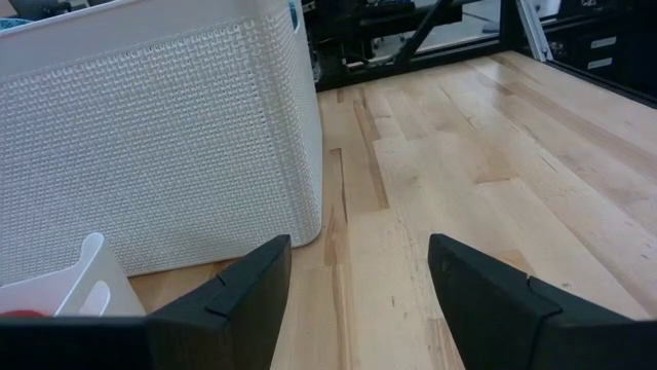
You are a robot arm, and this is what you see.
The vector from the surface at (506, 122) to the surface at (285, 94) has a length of 32 centimeters.
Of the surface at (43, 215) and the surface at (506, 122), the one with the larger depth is the surface at (506, 122).
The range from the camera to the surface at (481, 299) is 7 centimeters.
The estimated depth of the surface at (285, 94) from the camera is 25 centimeters.
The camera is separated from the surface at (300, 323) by 25 centimeters.
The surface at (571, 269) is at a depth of 23 centimeters.
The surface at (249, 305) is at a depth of 7 centimeters.
